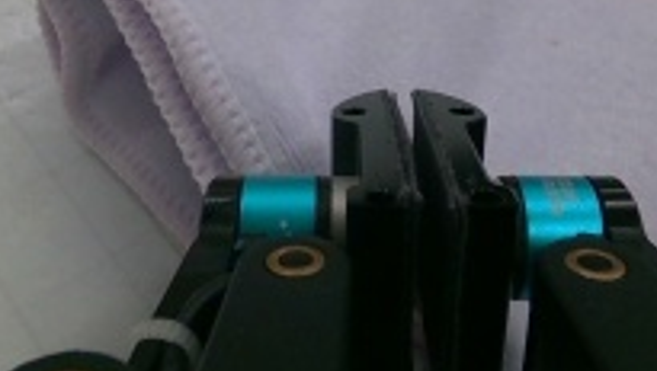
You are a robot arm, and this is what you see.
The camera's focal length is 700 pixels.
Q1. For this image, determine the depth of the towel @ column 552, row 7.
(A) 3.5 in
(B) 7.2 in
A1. B

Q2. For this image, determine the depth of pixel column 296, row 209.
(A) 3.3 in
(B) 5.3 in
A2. A

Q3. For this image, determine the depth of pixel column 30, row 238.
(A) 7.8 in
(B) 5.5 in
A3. B

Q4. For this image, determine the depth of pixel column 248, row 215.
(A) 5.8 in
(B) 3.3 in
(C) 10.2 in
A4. B

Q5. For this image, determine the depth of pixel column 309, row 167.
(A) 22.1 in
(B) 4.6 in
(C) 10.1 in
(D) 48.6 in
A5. B

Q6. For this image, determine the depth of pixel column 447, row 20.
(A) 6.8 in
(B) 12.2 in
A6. A

